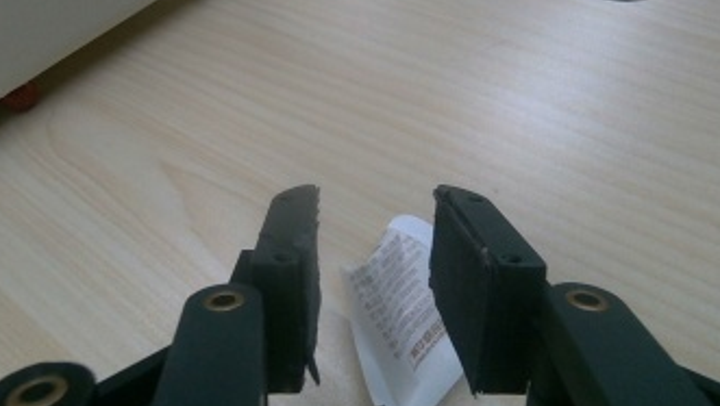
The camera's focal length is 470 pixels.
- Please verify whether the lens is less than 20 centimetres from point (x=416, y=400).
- yes
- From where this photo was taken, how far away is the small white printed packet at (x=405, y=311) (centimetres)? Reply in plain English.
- From the lens, the small white printed packet at (x=405, y=311) is about 11.5 centimetres away.
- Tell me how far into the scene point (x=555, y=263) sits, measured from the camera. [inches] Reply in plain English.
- From the lens, point (x=555, y=263) is about 6.4 inches away.
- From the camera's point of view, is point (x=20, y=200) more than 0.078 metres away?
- yes
